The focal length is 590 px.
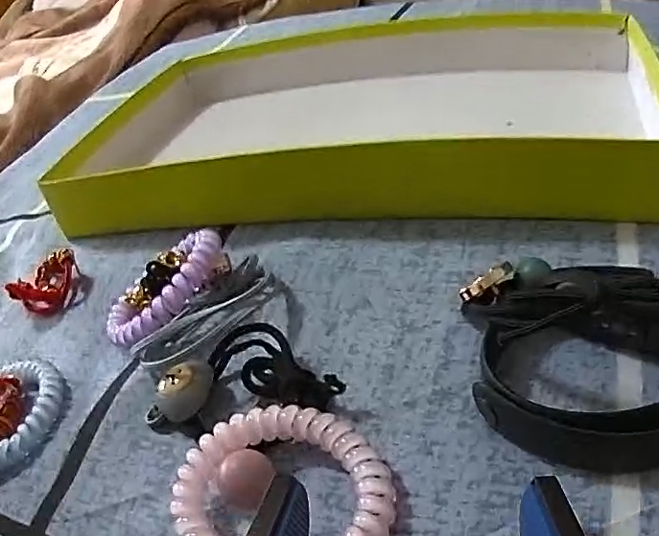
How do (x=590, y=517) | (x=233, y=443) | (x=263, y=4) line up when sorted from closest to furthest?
(x=590, y=517)
(x=233, y=443)
(x=263, y=4)

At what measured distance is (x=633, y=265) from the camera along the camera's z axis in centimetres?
17.0

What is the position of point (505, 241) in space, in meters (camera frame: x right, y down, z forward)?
(0.059, -0.010, 0.193)

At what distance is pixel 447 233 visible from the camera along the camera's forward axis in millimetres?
203

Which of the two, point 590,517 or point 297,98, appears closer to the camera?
point 590,517

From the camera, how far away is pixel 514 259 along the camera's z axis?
0.608 ft

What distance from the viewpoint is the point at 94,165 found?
0.299m

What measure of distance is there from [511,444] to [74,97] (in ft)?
2.673

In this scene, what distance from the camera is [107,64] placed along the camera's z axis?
2.724 feet

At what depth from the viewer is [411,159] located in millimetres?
195

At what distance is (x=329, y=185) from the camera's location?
8.38 inches

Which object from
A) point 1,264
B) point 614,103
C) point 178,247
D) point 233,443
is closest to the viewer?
point 233,443

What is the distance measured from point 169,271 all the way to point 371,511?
121mm

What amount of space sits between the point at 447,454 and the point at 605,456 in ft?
0.128

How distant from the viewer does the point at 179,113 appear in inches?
14.35

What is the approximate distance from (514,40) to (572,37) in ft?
0.102

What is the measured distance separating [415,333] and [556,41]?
0.669 feet

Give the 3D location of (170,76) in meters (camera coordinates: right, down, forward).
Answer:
(-0.104, -0.124, 0.358)

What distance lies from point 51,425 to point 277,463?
88mm

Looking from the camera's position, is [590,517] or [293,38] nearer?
[590,517]

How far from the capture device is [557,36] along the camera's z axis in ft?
0.928

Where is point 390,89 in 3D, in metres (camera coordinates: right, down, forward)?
(0.031, -0.098, 0.312)

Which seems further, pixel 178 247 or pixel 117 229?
pixel 117 229
